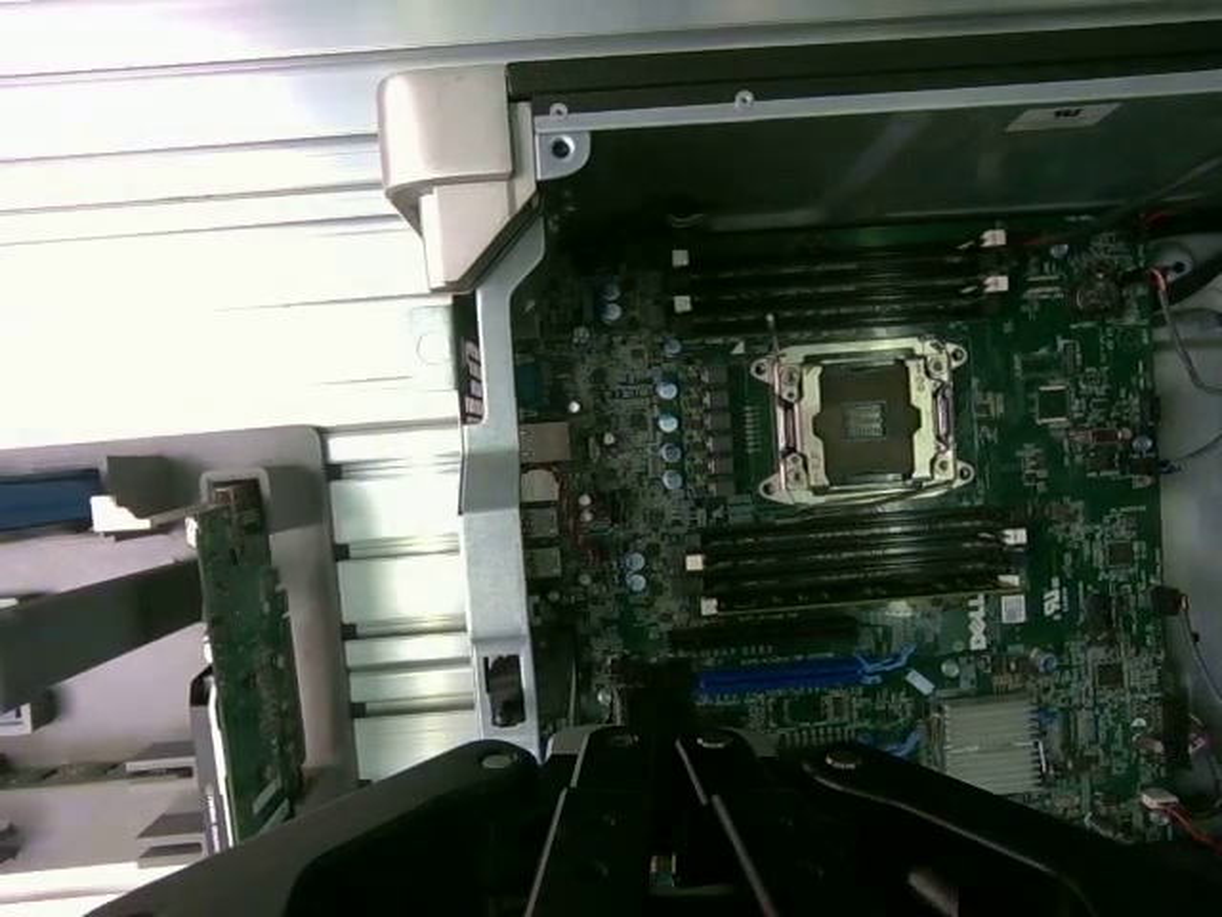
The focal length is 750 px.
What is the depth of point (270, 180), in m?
0.362
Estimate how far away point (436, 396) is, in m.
0.366
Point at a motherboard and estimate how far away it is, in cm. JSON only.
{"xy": [842, 467], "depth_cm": 35.0}
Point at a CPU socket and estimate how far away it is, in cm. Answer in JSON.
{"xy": [863, 405], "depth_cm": 34.9}
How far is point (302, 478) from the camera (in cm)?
36.4
